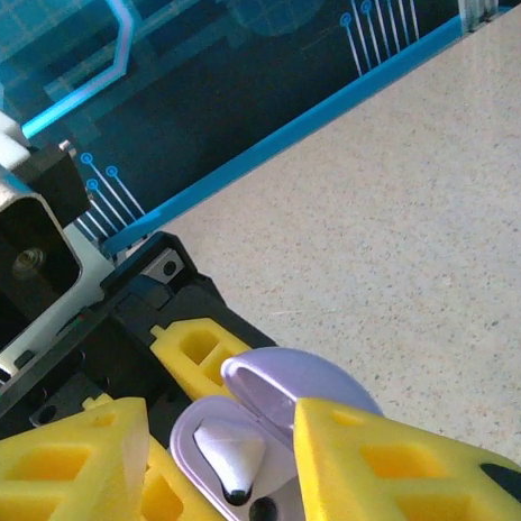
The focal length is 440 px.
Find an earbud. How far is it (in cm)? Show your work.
Pixel: (230, 445)
Opposite edges: (213, 467), (264, 439)
Size in the image = sqrt((264 - 213)**2 + (467 - 439)**2) = 58 px
Physical size ~ 1.3 cm
Depth = focal length * physical size / size in the image = 440 * 1.3 / 58 = 9.9 cm
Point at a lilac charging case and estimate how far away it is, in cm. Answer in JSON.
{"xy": [268, 377], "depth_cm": 9.7}
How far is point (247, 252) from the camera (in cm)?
55.8
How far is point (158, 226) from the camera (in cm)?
71.3
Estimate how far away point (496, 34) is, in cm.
62.5
